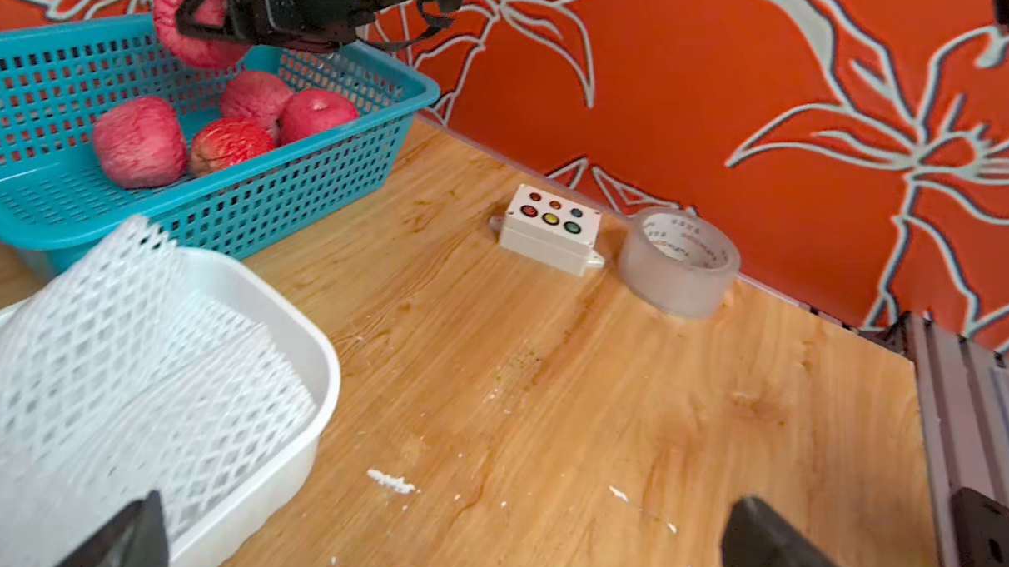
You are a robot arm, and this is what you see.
Fingers open to 20 centimeters. Is the button box at pixel x=550, y=226 narrow enough for them? Answer in JSON.
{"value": true}
In which horizontal direction must the tape roll be translated to be centred in the frame? Answer in JSON.
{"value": "left"}
For the button box at pixel x=550, y=226 to reach the location of the tape roll at pixel x=678, y=264, what distances along the camera's left/right, up/down and forward/back are needed? Measure in centimeters. Positive means left and down and forward. Answer in JSON.
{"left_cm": -10.0, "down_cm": 2.8, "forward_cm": -3.1}
